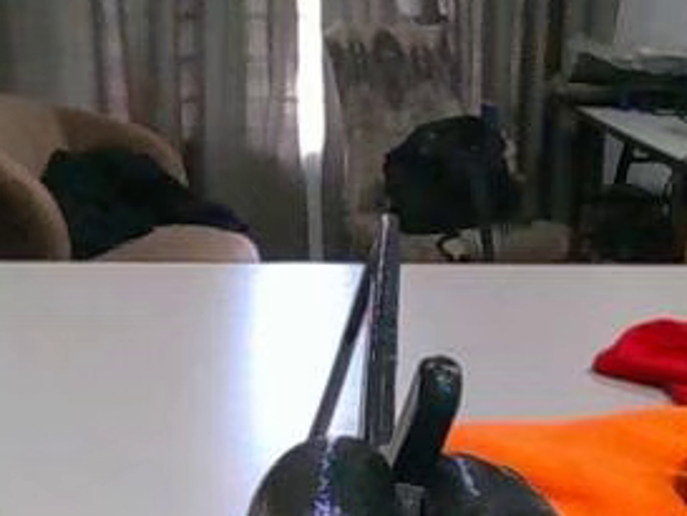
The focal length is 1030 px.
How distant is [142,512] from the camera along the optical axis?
1.195 ft

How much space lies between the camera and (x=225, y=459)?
1.360 ft

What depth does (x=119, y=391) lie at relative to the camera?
19.26 inches

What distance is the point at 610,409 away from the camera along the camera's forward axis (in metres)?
0.478

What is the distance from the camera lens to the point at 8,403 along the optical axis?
1.544 feet

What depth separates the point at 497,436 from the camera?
325 mm

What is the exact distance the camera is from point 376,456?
9.2 cm

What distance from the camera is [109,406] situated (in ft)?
1.542
